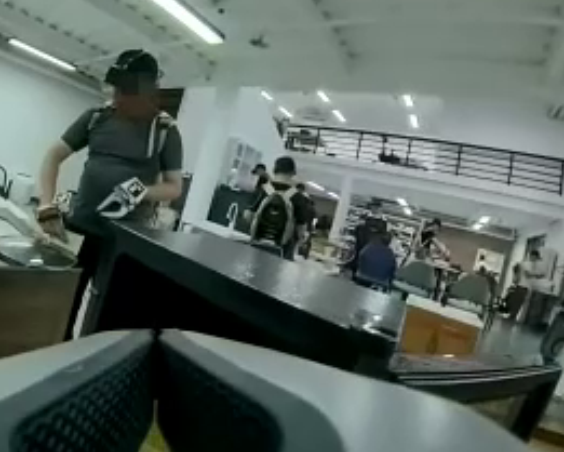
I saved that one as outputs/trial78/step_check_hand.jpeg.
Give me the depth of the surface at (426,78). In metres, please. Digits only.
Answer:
3.26
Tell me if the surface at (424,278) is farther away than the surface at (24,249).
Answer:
yes
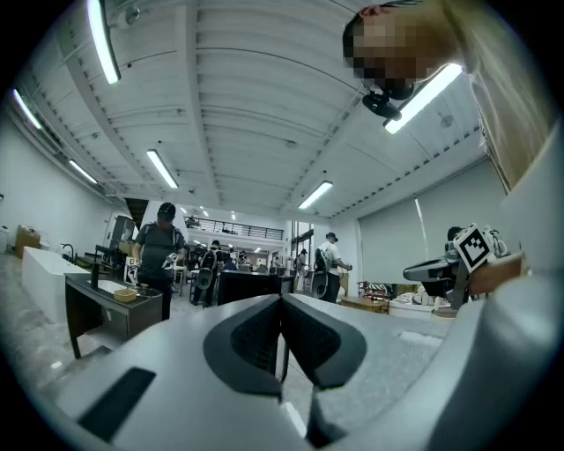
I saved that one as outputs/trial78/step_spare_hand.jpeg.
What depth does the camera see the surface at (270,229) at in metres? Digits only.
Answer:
5.57
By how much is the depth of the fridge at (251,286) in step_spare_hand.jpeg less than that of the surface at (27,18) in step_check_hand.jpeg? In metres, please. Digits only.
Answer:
2.19
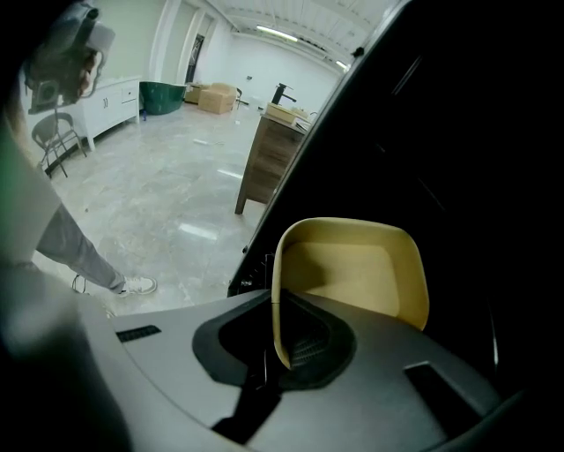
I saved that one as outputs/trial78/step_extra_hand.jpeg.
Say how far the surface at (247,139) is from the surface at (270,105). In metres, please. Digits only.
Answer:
1.82
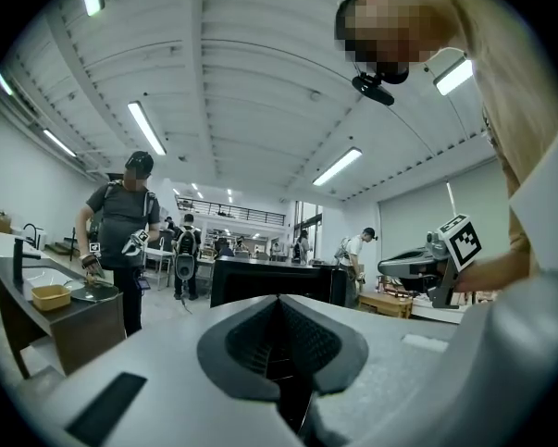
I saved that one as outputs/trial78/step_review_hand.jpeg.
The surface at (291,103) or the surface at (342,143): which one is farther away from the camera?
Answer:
surface at (342,143)
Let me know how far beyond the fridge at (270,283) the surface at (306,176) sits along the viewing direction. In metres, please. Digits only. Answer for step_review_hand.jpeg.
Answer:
2.69
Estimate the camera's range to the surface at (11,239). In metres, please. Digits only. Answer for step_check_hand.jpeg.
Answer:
0.94
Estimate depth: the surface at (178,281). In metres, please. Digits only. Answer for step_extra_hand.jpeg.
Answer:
0.64
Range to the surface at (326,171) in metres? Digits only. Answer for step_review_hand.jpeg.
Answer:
2.35
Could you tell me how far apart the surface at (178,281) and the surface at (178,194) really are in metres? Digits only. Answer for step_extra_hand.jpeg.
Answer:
0.71
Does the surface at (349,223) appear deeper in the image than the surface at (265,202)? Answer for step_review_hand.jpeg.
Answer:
no
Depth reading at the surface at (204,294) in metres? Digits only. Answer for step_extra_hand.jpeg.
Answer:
0.67
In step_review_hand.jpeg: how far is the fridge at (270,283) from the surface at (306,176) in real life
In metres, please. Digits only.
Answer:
3.05
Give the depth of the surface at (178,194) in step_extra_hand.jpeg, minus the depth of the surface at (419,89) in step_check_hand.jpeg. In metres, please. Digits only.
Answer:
-2.39
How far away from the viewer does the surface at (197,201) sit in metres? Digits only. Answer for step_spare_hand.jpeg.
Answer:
3.78
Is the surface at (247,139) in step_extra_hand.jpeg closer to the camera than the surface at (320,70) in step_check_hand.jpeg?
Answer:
yes
